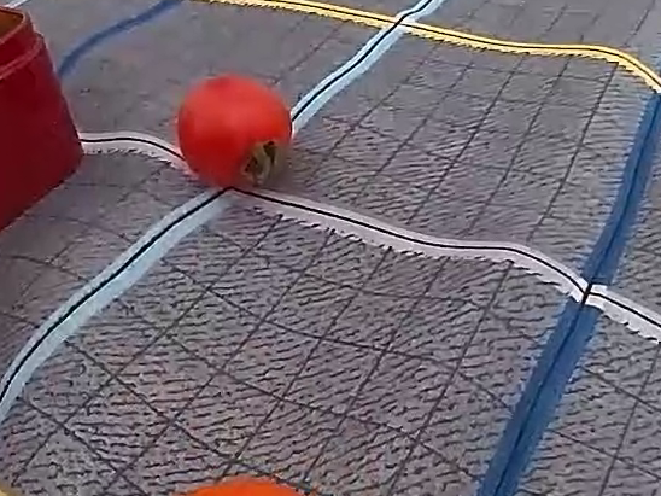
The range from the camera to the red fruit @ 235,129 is 18.6 cm.
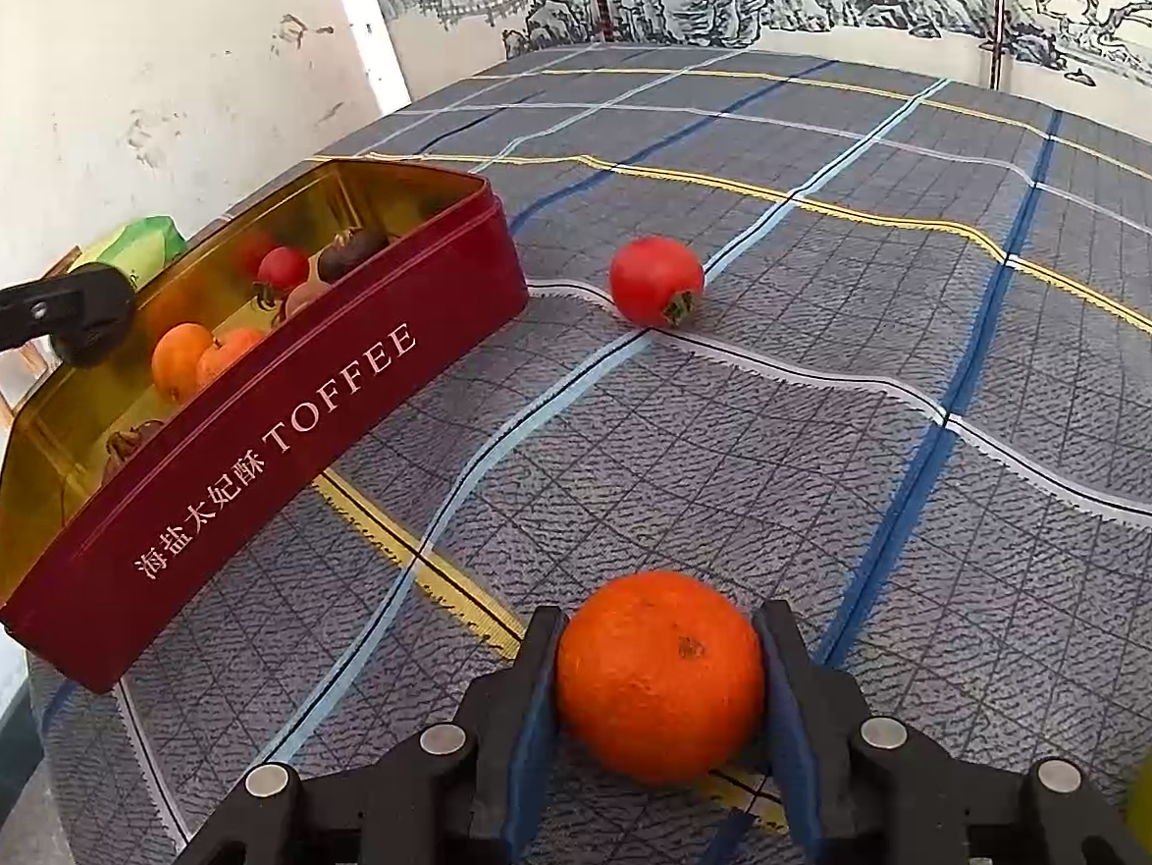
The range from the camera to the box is 13.8 cm.
